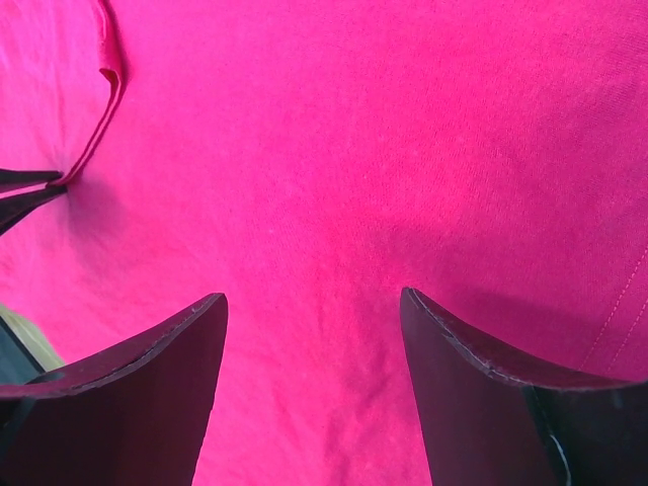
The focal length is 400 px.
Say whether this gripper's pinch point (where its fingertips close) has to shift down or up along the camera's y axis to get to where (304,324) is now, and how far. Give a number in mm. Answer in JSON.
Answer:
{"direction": "down", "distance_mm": 24}

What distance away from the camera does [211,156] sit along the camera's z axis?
0.243m

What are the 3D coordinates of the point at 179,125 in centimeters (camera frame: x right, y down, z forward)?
(-9.4, -7.7, 25.5)

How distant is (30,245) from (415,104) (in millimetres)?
447

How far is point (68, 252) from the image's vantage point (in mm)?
379

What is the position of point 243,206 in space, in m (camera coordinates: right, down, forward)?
(-0.048, -0.023, 0.234)

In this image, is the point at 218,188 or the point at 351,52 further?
the point at 218,188

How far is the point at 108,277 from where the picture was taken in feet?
1.117

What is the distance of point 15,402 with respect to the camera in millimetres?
50

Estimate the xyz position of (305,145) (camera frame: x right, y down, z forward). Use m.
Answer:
(-0.010, -0.051, 0.202)

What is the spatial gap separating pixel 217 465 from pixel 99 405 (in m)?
0.270

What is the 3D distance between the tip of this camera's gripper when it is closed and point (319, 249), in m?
0.062

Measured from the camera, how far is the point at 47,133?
1.179 feet

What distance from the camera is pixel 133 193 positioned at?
0.298 metres

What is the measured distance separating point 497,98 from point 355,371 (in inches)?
5.61

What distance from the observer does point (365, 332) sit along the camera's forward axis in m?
0.201

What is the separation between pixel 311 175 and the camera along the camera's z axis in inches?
8.01

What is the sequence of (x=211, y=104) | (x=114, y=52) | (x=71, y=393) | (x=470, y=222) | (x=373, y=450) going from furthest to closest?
(x=114, y=52) → (x=211, y=104) → (x=373, y=450) → (x=470, y=222) → (x=71, y=393)

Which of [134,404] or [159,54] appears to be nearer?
[134,404]

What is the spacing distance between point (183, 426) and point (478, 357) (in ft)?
0.250

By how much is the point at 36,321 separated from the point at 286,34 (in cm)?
44.7

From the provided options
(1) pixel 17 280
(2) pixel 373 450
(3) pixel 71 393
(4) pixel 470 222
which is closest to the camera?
(3) pixel 71 393

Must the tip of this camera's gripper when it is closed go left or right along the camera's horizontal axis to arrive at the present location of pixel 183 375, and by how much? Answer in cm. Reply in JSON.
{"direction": "left", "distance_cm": 3.2}

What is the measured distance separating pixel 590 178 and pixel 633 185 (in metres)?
0.012

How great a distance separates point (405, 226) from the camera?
7.04 inches

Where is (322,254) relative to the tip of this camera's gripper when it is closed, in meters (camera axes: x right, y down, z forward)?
(0.003, -0.015, 0.058)

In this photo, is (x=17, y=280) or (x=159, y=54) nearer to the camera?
(x=159, y=54)
